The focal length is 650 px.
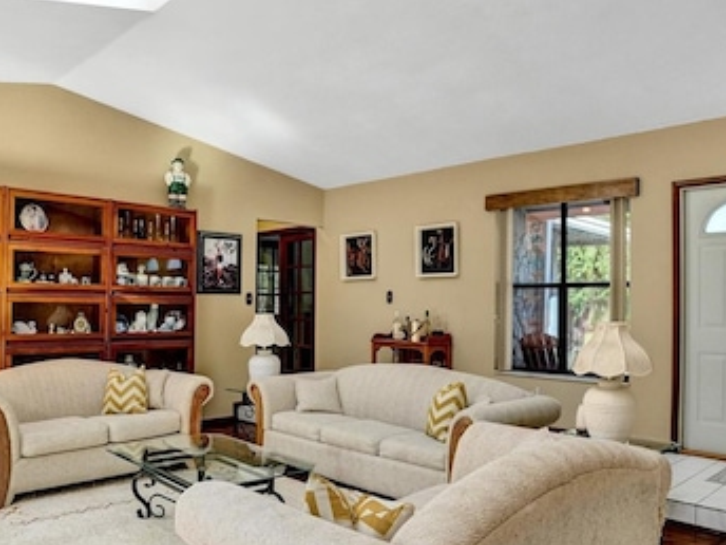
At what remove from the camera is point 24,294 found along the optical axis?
4.96 m

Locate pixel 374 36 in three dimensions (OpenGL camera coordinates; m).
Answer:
(0.07, 1.49, -4.17)

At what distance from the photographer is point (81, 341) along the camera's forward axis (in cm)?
528

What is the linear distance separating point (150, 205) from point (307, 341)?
2.55 m

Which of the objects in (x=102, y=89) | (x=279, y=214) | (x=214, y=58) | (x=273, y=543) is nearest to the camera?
(x=273, y=543)

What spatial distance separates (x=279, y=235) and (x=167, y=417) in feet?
12.0

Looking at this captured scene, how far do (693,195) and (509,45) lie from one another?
1888 mm

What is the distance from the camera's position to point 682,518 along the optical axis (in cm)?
364

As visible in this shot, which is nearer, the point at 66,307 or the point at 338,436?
the point at 338,436

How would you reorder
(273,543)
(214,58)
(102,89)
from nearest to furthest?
1. (273,543)
2. (214,58)
3. (102,89)

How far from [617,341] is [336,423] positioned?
1961 mm

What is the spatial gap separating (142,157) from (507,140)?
333 cm

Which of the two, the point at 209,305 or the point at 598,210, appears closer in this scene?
the point at 598,210

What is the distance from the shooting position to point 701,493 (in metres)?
3.81

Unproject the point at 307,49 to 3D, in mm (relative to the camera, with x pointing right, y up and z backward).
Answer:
(-380, 1496, -4397)

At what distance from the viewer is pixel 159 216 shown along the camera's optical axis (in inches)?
231

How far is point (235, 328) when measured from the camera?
6583 mm

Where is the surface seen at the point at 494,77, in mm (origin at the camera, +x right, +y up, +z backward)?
(905, 1342, -4524)

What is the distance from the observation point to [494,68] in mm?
4407

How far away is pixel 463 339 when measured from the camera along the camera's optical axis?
19.9 ft

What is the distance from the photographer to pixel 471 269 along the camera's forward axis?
603 centimetres

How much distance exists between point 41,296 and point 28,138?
4.49 ft

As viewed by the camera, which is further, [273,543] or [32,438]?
[32,438]
